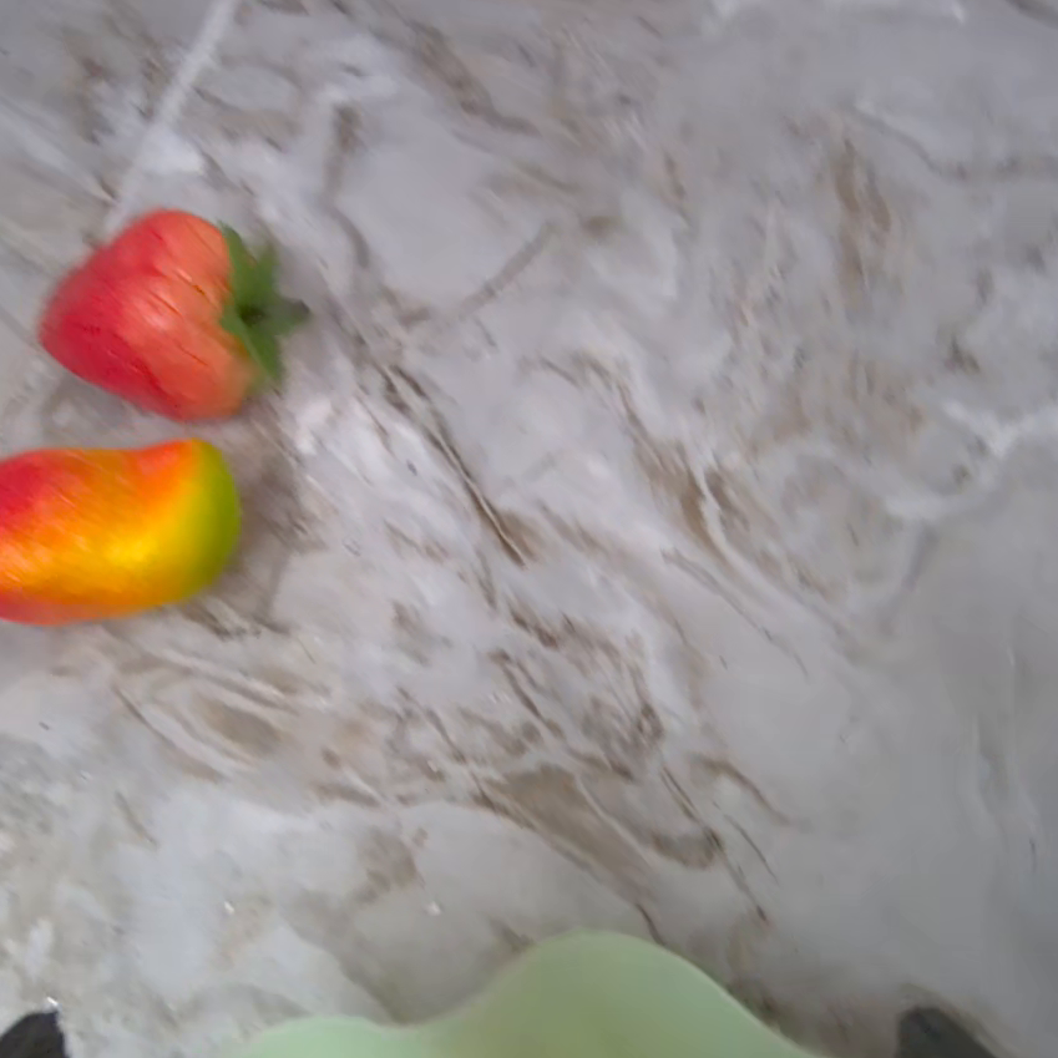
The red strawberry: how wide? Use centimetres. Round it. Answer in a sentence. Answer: My estimate is 6 centimetres.
